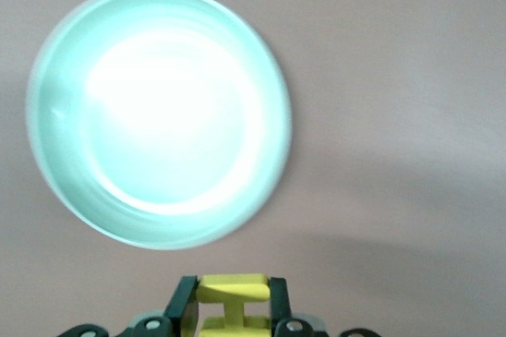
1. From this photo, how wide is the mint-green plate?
204 mm.
